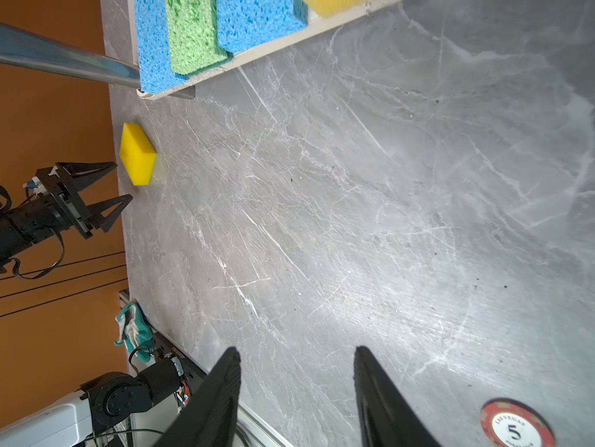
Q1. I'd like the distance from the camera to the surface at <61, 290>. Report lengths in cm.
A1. 58.7

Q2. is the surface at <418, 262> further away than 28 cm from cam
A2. No

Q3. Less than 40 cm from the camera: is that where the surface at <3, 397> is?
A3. No

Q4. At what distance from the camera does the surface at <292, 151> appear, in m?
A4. 0.265

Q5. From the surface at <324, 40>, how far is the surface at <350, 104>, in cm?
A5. 6.2

